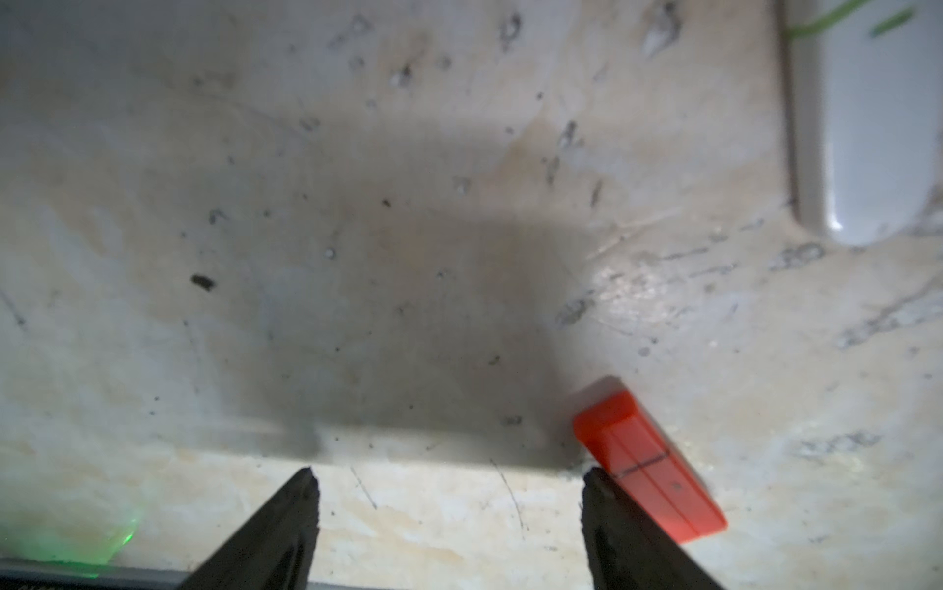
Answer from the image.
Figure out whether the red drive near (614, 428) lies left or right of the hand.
Should be right.
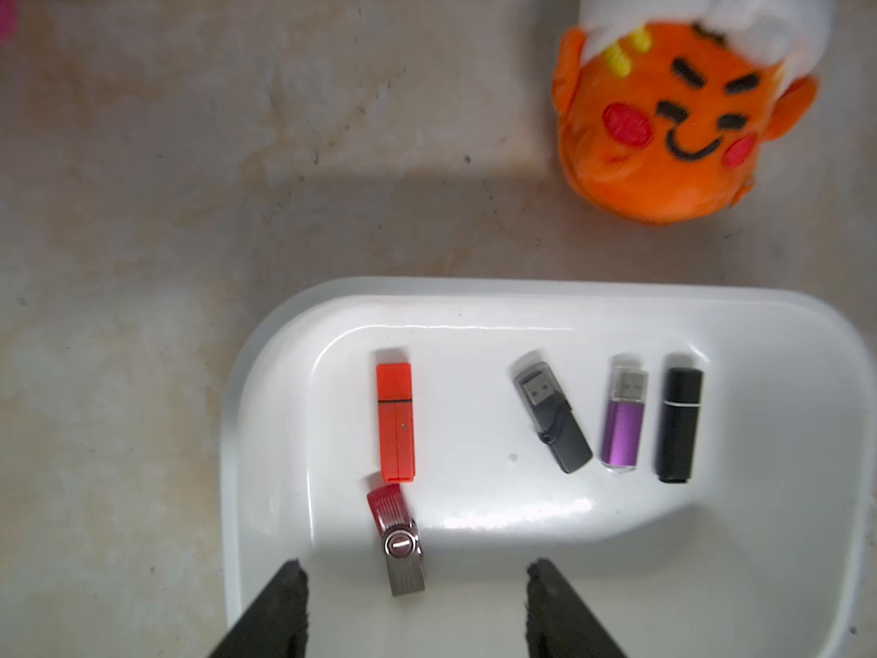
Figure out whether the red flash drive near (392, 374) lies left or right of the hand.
Should be left.
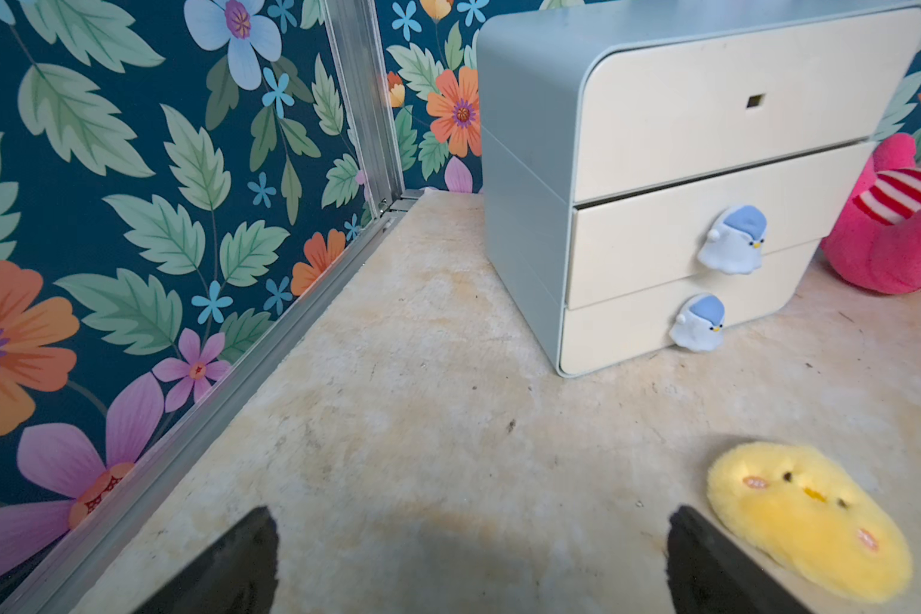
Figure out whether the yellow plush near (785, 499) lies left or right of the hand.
Should be right.
